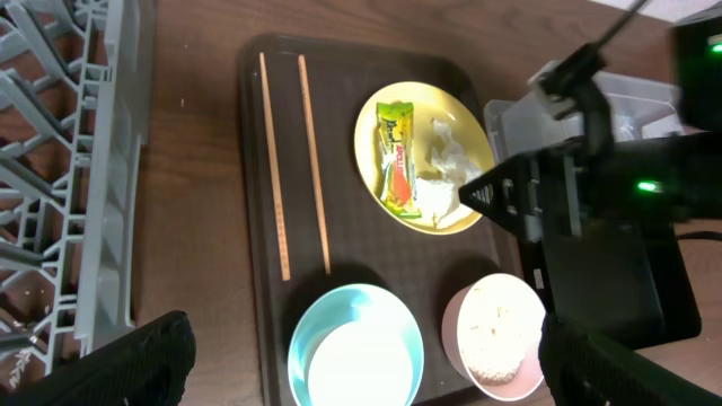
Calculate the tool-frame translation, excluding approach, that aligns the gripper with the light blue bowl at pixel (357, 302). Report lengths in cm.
Left: 0.5 cm / down: 14.5 cm

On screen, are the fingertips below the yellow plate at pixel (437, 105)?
Yes

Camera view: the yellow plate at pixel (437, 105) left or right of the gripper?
Right

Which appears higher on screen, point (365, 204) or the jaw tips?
Point (365, 204)

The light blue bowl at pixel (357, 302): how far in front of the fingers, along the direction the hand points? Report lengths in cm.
Roughly 17.8 cm

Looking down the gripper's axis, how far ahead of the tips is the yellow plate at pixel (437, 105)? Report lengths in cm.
Roughly 39.4 cm

